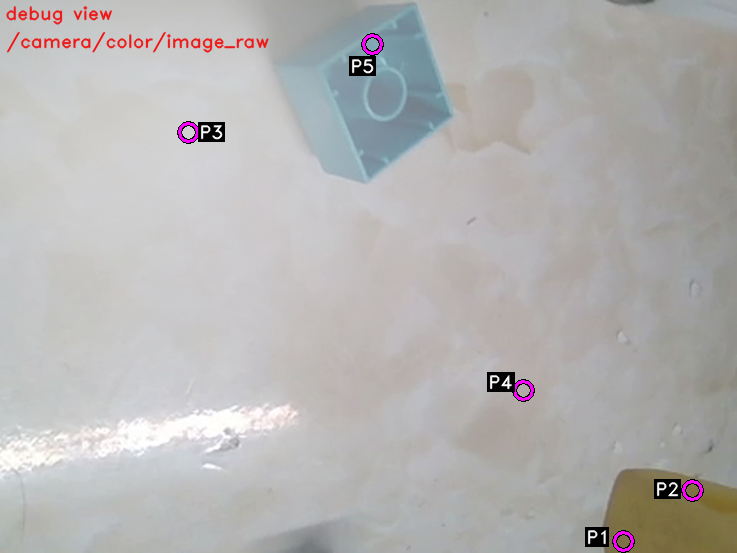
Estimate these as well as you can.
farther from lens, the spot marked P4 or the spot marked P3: The spot marked P4
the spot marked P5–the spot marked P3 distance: 52 mm
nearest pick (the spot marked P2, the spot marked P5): The spot marked P2
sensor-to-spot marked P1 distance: 96 mm
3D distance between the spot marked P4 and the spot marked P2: 182 mm
